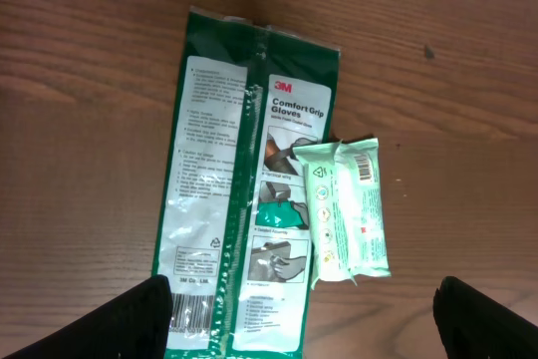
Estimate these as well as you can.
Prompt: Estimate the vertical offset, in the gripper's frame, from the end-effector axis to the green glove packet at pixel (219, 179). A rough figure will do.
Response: Down: 48 mm.

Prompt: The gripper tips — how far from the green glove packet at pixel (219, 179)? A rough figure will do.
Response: 193 mm.

